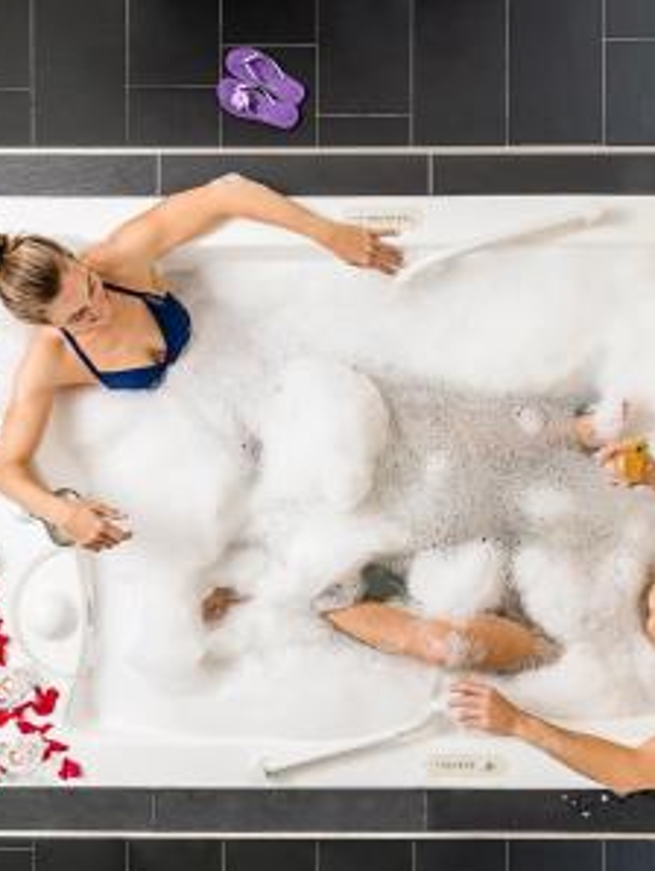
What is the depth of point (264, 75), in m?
2.293
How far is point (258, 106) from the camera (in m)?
2.293
